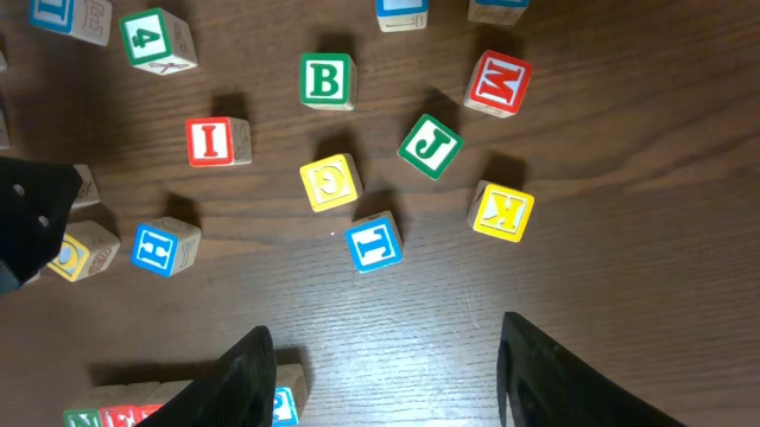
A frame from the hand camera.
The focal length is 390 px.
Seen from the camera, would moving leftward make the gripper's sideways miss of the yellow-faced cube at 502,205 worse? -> Yes.
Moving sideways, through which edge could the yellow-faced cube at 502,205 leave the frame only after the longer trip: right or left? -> Left.
